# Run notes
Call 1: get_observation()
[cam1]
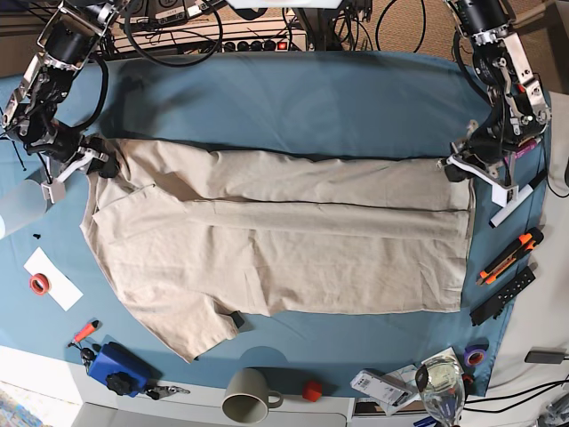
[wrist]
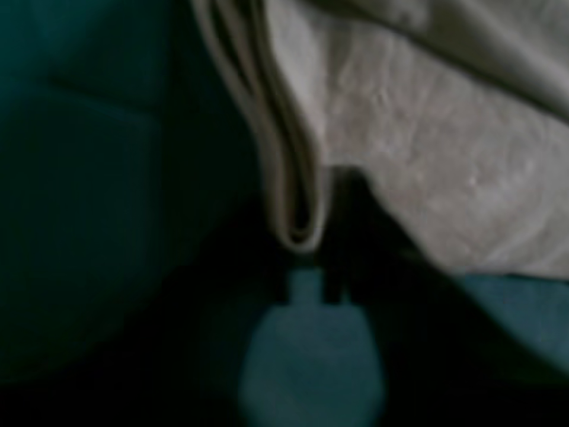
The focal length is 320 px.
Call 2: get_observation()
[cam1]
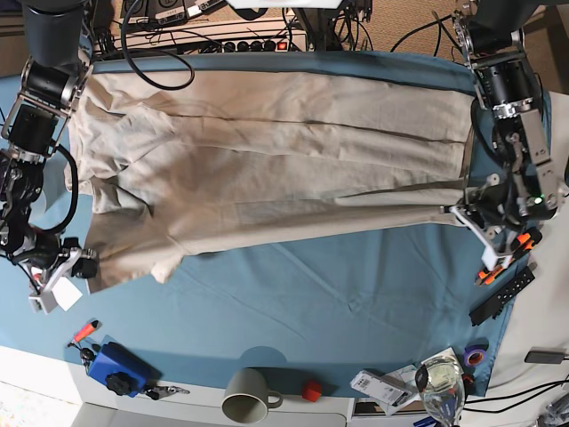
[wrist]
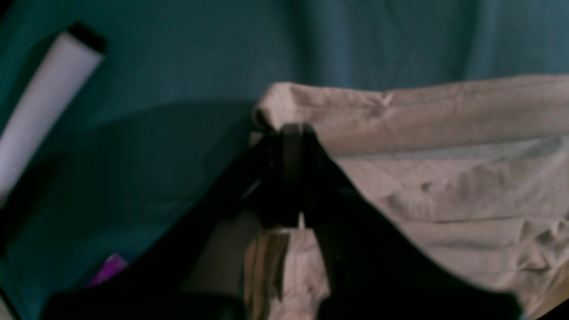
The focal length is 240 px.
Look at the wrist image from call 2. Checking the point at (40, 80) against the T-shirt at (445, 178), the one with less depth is the point at (40, 80).
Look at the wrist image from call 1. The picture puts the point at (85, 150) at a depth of 3 inches.
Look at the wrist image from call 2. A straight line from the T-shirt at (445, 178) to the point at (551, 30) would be 5 inches long.
